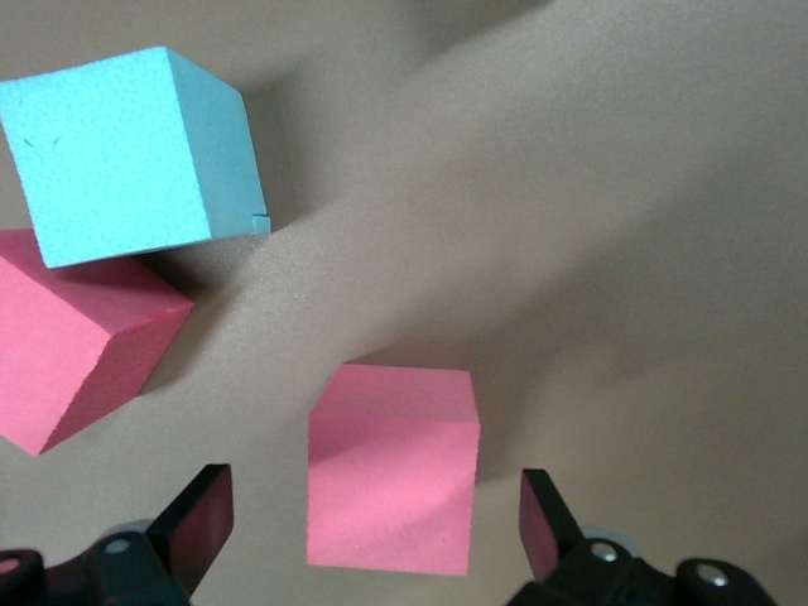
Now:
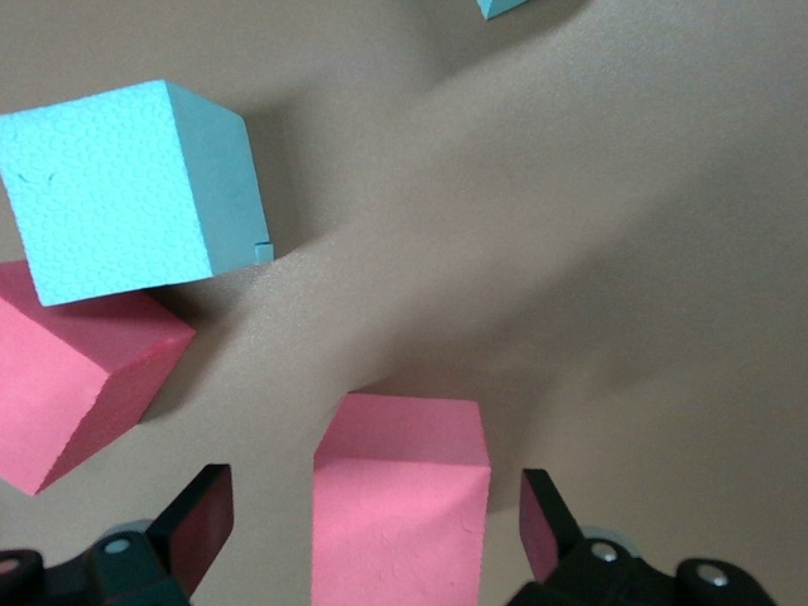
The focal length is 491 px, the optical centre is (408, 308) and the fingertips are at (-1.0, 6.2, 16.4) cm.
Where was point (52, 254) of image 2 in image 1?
[56, 216]
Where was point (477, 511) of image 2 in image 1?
[468, 468]
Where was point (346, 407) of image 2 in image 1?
[341, 375]
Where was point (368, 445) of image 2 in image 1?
[361, 406]
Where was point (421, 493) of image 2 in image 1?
[413, 450]
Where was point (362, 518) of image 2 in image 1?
[356, 475]
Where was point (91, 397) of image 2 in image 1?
[94, 357]
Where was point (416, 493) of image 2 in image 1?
[408, 451]
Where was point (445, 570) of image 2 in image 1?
[436, 526]
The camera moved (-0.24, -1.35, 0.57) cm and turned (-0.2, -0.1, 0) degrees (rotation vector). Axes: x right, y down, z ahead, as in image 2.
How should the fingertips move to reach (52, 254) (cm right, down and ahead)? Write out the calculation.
Match in image 1: (56, 216)
Lens distortion: small
Corrected for the turn = (56, 216) rotated by (0.2, 0.1, 0) degrees = (57, 214)
Shift in y = 214 - 254 = -40 px
Pixels from centre = 214 - 308 = -94 px
Depth = (focal length · move down - pixels from centre · move ahead) / shift = (491 · (-1.35) - (-94) · 0.57) / (-40) = (-662.85 - (-53.58)) / (-40) = -609.27 / (-40) = 15.2 cm
Right of the camera = (x - centre x) · depth / focal length = (52 - 408) · 15.2 / 491 = -11.0 cm
Down from the camera = (y - centre y) · depth / focal length = (254 - 308) · 15.2 / 491 = -1.7 cm
From the fingertips = (right, down, depth) - fingertips = (-11.0, -1.7, 15.2) - (-1.0, 6.2, 16.4) = (-10.0, -7.9, -1.2) cm
Between the fingers? no
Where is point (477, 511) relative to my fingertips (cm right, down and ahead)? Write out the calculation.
Match in image 1: (468, 468)
Lens distortion: small
Corrected for the turn = (468, 468) rotated by (0.2, 0.1, 0) degrees = (469, 466)
Shift in y = 466 - 511 = -45 px
Pixels from centre = 466 - 308 = 158 px
Depth = (focal length · move down - pixels from centre · move ahead) / shift = (491 · (-1.35) - 158 · 0.57) / (-45) = (-662.85 - 90.06) / (-45) = -752.91 / (-45) = 16.7 cm
Right of the camera = (x - centre x) · depth / focal length = (477 - 408) · 16.7 / 491 = 2.3 cm
Down from the camera = (y - centre y) · depth / focal length = (511 - 308) · 16.7 / 491 = 6.9 cm
From the fingertips = (right, down, depth) - fingertips = (2.3, 6.9, 16.7) - (-1.0, 6.2, 16.4) = (3.3, 0.7, 0.3) cm
Between the fingers? maybe
